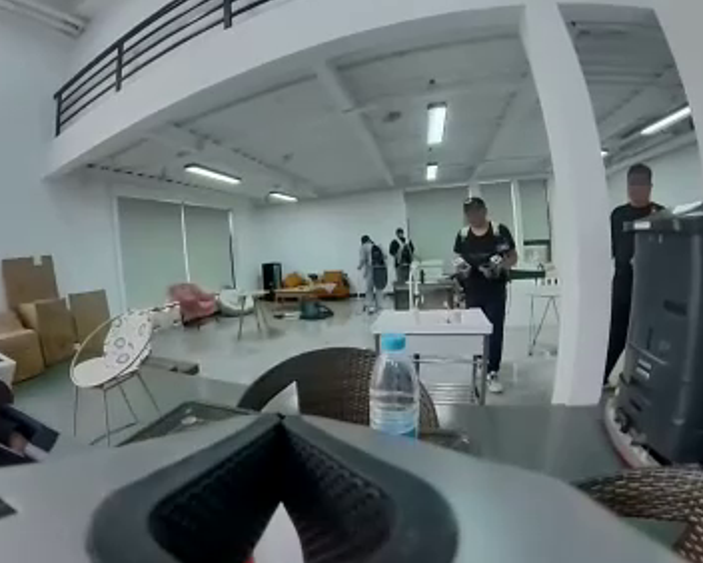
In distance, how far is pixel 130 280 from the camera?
3.794m

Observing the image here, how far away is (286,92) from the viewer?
95.65 inches

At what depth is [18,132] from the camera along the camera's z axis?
1.969m

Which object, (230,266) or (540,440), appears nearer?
(540,440)

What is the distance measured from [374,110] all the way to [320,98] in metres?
0.697

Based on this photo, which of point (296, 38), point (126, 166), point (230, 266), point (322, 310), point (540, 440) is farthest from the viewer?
point (230, 266)

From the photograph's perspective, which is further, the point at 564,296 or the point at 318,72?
the point at 318,72

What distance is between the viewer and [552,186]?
5370 millimetres

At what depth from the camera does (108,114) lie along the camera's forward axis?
1.998 meters

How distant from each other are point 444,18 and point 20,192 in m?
4.467

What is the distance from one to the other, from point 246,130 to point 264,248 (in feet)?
10.586

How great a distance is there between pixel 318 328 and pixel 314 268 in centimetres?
179.8

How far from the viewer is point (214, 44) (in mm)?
1682

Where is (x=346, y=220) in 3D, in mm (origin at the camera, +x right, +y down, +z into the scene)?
(-79, -1173, 5780)

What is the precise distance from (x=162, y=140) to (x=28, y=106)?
206.3cm

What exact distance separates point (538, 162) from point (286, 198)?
475.7 centimetres

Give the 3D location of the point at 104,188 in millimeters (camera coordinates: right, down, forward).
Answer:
(-3467, -1327, 3270)

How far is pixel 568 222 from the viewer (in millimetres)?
1498

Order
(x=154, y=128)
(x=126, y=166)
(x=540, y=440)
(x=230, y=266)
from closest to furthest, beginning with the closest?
(x=540, y=440) → (x=154, y=128) → (x=126, y=166) → (x=230, y=266)

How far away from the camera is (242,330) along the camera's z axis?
449.5cm

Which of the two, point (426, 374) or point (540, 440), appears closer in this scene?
point (540, 440)

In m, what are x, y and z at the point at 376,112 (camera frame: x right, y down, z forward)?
(0.332, -1.858, 3.102)

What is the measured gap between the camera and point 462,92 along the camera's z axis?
9.113ft
